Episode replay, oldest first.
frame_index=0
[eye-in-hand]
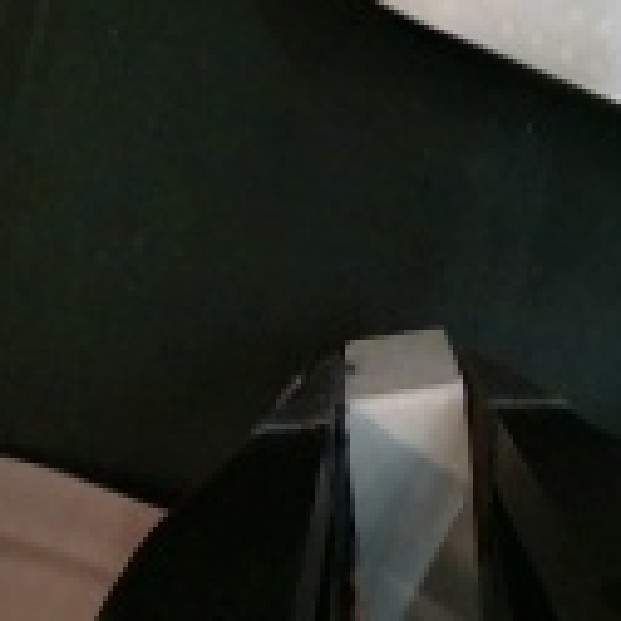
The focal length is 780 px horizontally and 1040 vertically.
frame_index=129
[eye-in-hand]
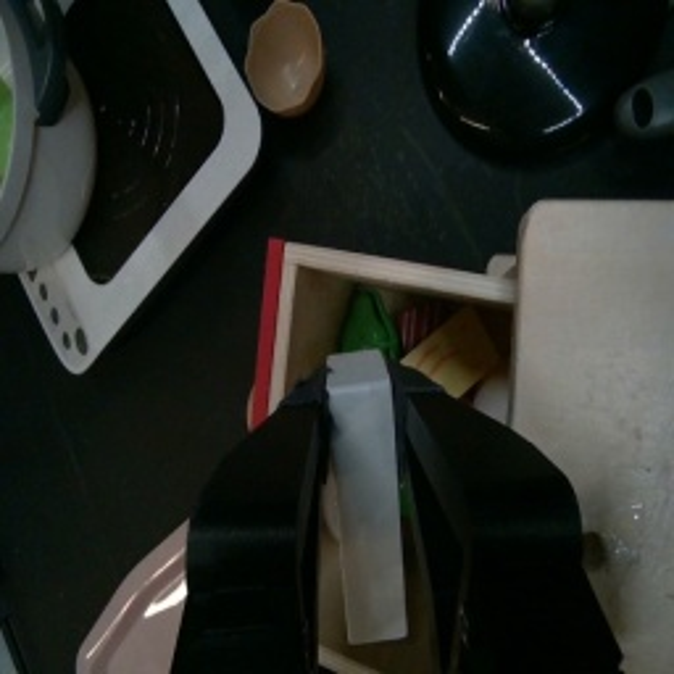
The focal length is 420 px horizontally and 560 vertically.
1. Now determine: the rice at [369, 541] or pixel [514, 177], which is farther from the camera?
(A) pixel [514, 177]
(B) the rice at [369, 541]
(A) pixel [514, 177]
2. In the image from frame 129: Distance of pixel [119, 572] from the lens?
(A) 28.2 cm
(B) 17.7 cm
(A) 28.2 cm
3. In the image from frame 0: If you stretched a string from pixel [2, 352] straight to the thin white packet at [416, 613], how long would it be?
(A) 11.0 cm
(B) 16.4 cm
(A) 11.0 cm
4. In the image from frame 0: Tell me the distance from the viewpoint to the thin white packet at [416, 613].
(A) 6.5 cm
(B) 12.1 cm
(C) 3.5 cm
(B) 12.1 cm
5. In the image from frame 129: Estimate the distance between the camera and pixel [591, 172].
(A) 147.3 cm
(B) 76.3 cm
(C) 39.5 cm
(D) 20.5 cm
(D) 20.5 cm
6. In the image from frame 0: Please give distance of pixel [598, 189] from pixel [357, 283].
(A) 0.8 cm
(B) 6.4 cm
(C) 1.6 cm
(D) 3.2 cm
(B) 6.4 cm
